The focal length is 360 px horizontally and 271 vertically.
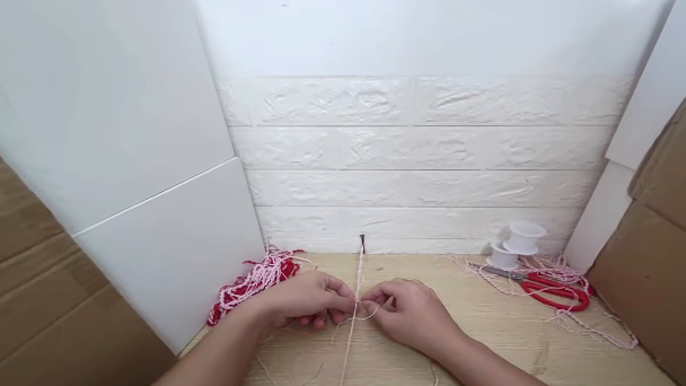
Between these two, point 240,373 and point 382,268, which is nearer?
point 240,373

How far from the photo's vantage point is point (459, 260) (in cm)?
54.2

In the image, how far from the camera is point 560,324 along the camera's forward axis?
1.282ft

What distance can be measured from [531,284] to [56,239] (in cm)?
52.3

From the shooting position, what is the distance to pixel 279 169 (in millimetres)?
517

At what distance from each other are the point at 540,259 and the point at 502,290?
0.371ft

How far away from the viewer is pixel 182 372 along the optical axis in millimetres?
299

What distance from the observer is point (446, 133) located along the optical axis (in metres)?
0.46

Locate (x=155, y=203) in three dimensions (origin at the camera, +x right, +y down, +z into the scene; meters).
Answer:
(-0.219, 0.019, 0.444)

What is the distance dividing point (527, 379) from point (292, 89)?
1.529 feet

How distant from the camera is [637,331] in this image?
358 millimetres

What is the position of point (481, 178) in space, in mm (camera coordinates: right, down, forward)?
(194, -27, 486)

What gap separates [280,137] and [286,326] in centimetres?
31.8

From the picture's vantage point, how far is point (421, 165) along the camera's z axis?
0.48m

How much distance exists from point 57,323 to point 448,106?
456mm

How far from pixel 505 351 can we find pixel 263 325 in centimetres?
27.0

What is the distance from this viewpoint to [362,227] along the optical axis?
0.56 m

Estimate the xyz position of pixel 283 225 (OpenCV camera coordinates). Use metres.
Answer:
(-0.093, 0.070, 0.574)

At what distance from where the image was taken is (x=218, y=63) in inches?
17.67
